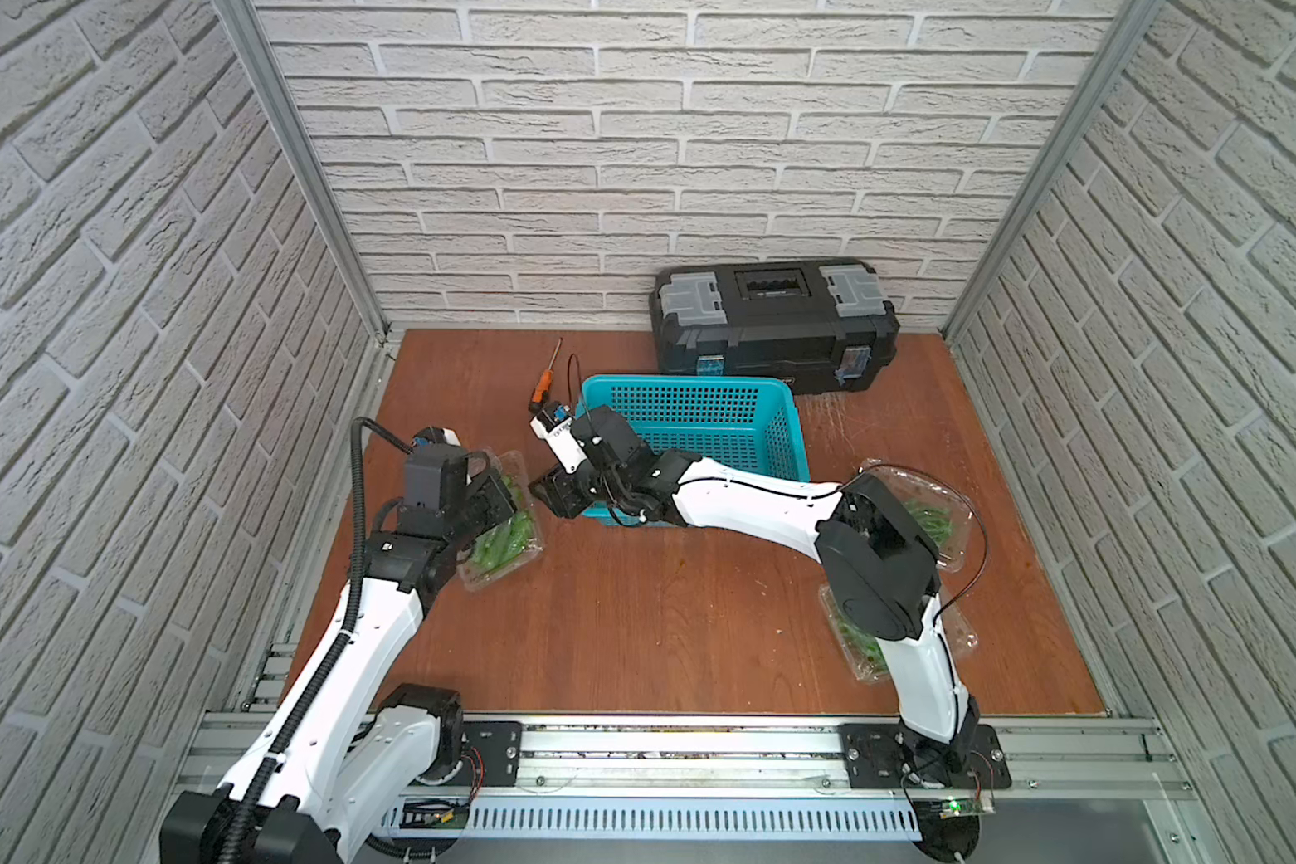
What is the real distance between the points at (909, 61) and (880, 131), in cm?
10.5
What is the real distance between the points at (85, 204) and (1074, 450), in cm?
129.4
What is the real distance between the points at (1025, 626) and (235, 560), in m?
1.13
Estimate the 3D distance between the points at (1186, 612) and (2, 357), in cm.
127.7
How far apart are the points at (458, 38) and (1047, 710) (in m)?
1.22
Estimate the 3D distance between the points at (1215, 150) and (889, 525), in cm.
61.9
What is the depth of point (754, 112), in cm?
93.0
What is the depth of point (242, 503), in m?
0.85
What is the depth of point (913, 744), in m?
0.68
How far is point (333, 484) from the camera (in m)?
1.05
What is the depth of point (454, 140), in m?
0.97
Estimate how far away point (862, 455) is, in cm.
105.8
